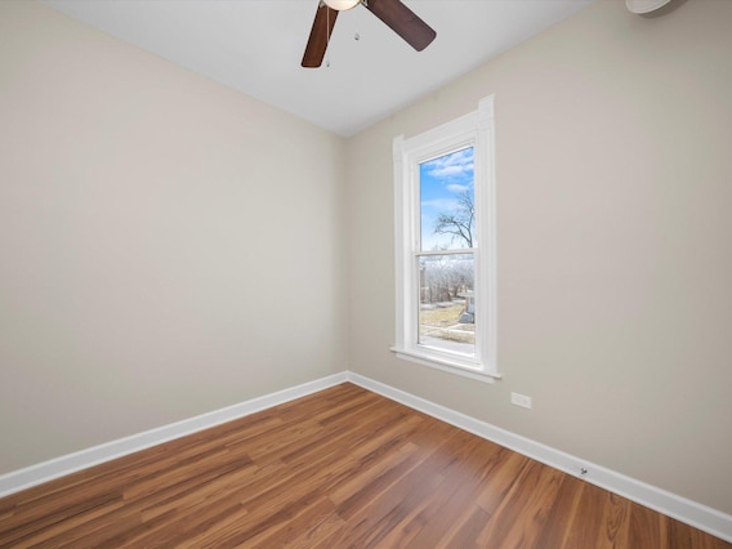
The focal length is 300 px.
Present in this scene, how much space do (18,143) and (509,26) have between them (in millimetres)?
3149

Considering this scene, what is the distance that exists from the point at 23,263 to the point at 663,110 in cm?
372

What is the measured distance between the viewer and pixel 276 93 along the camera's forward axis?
268 cm

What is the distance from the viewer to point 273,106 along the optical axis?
287 cm

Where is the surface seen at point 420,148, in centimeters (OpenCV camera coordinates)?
(51, -119, 281)

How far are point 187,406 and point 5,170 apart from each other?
191 cm

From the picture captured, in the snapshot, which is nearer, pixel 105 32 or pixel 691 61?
pixel 691 61

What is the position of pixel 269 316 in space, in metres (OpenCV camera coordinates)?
(-0.95, 0.41, 2.86)

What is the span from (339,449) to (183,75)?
3143 mm

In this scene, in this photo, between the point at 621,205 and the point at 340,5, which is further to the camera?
the point at 621,205

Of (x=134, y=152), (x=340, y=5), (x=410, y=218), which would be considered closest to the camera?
(x=340, y=5)

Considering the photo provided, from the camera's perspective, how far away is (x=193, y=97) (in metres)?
2.36

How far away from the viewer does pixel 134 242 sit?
81.5 inches

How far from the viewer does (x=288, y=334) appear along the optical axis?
2997 millimetres

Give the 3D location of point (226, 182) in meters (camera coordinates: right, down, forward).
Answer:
(-1.23, -0.81, 2.54)

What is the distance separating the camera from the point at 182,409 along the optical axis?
230 centimetres

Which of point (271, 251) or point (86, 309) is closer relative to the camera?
point (86, 309)

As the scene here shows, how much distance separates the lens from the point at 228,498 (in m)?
1.68

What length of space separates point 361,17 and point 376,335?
2.69 m

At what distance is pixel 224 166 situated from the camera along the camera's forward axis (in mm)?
2532

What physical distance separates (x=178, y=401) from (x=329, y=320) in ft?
5.24

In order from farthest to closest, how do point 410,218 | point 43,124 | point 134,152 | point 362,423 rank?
point 410,218 > point 362,423 > point 134,152 > point 43,124

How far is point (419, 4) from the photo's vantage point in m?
1.82
